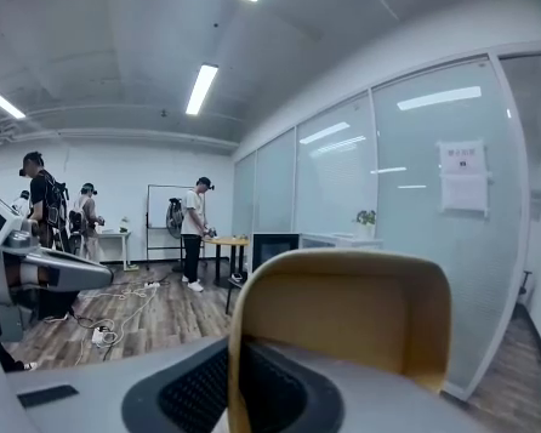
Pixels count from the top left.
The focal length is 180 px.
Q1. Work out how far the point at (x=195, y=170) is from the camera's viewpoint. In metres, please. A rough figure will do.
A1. 3.9 m.

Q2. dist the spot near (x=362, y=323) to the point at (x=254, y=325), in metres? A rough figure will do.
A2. 0.1 m.

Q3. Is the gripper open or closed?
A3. The gripper looks closed on the edge of a tan, curved object.

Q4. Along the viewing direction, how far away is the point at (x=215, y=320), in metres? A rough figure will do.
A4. 1.7 m.

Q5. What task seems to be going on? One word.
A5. Holding

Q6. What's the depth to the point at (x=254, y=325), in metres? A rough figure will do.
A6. 0.1 m.

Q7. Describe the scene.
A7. A tan, curved object is at the gripper in the foreground, in a room with a wood-look floor and frosted glass panels on the right. In the background, several people wearing headsets stand near tables, and white cables lie on the floor. A potted plant sits by the glass, and two sheets of paper are stuck to it.

